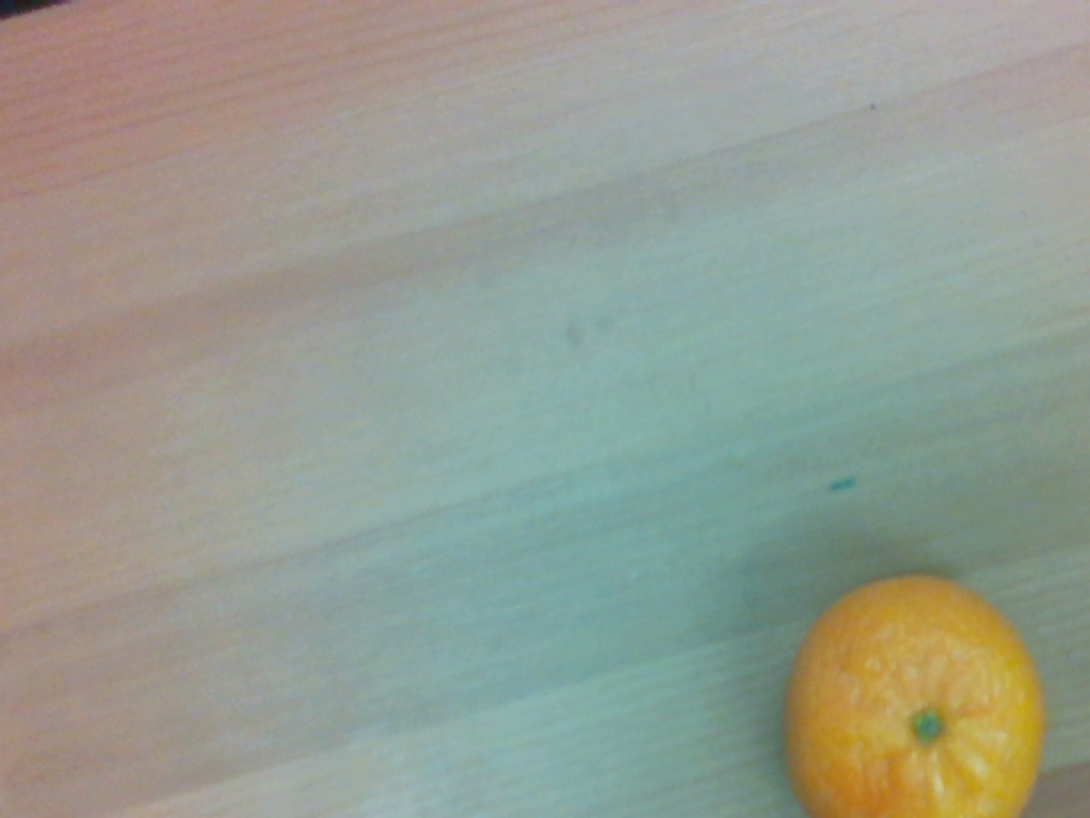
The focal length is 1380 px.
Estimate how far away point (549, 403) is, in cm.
30.0
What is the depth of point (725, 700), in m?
0.296
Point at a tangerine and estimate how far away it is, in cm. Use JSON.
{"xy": [917, 725], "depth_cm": 25.2}
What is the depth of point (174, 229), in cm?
30.2
